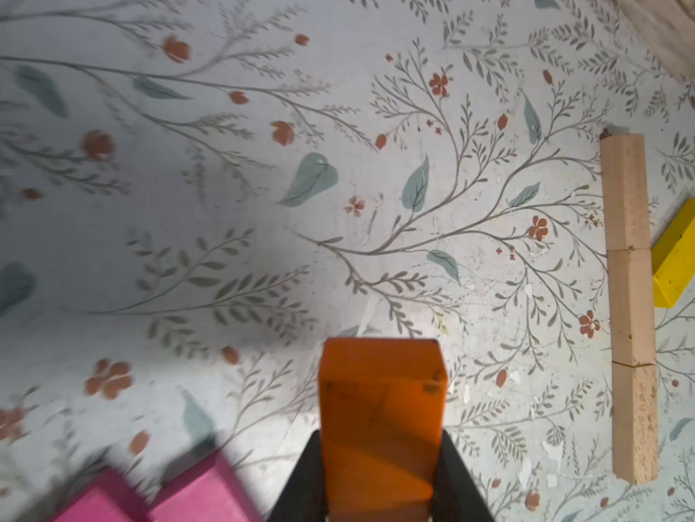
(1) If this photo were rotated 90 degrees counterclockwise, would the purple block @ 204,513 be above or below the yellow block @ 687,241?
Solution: below
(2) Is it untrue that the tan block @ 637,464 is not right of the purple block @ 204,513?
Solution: yes
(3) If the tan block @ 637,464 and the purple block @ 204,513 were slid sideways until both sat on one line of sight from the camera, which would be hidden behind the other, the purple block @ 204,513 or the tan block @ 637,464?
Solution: the tan block
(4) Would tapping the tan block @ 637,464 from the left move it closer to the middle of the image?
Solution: no
